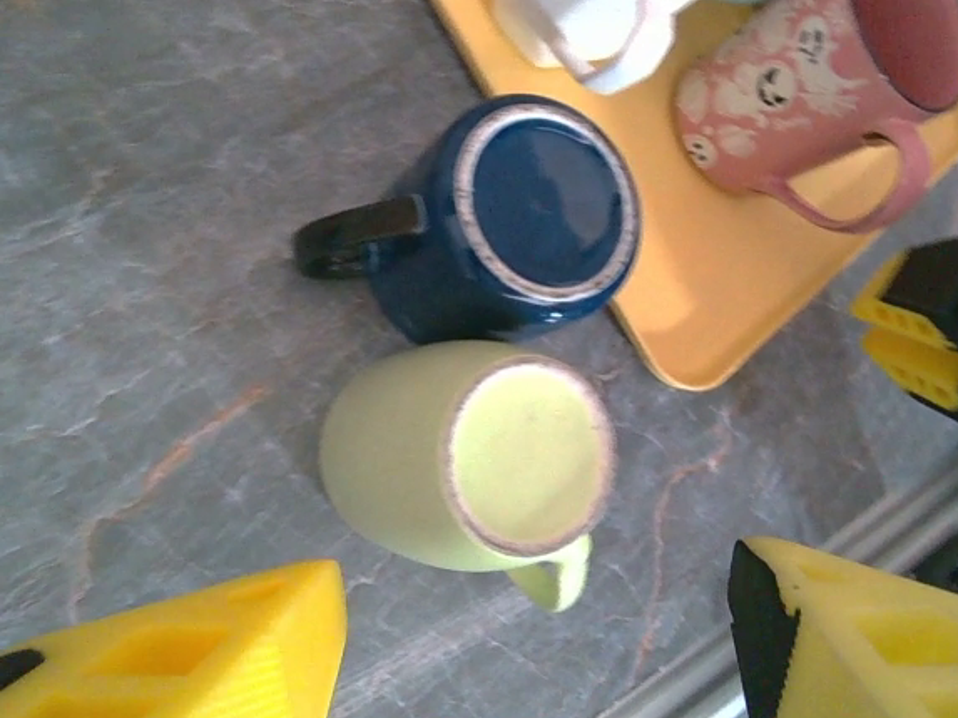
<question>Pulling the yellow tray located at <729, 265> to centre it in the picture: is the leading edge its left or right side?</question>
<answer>Left.</answer>
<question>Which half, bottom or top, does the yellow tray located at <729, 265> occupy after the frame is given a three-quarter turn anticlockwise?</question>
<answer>Bottom.</answer>
